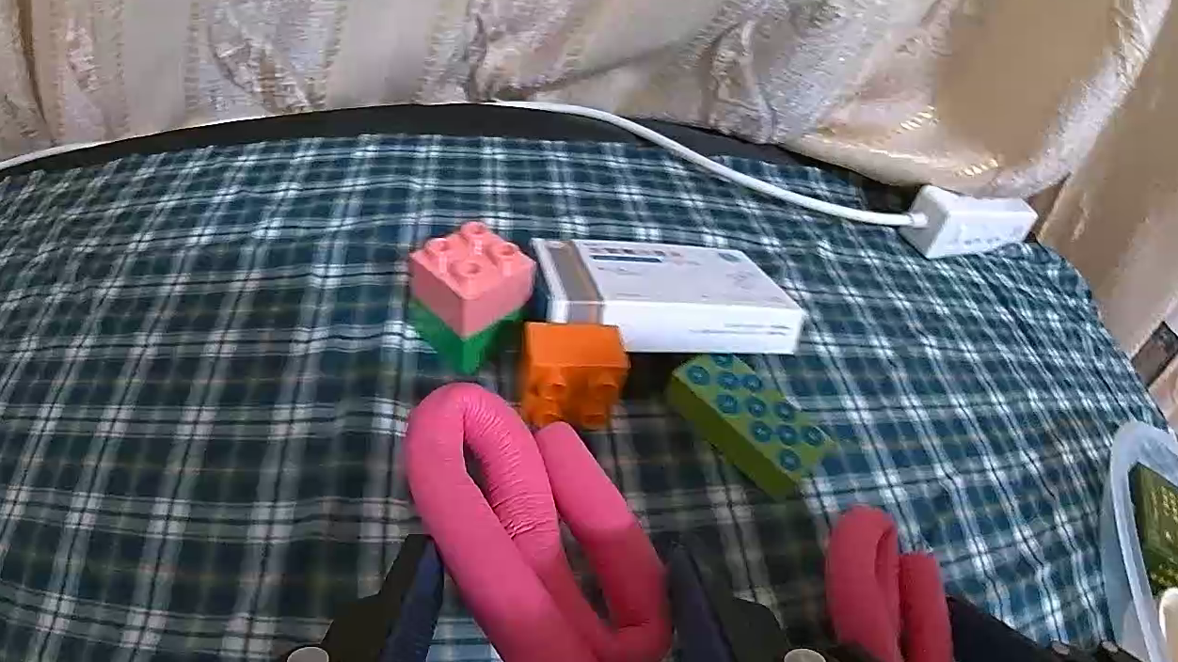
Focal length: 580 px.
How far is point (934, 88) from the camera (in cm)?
32.5
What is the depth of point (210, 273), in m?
0.23
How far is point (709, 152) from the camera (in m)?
0.35
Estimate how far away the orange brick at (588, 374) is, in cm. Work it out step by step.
Real span ≈ 3.4 cm
Edges: (520, 374), (627, 374)
Apparent span = 627 − 520 = 107 px
Depth = focal length × real span / apparent span = 580 × 3.4 / 107 = 18.4 cm
